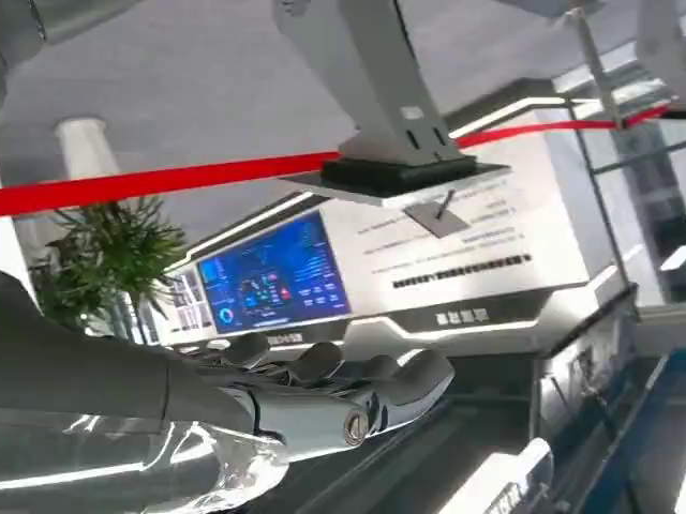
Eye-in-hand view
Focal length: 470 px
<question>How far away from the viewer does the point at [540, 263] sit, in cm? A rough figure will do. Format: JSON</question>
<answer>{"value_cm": 524}</answer>
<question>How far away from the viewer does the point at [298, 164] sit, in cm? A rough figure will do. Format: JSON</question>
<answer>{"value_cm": 123}</answer>
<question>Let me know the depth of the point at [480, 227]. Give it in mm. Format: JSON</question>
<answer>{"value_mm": 5547}</answer>
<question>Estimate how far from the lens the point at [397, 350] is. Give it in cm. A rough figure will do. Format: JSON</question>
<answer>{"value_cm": 662}</answer>
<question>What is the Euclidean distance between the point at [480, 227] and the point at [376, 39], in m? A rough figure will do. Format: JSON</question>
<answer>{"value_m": 4.79}</answer>
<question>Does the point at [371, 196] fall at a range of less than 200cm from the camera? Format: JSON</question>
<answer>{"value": true}</answer>
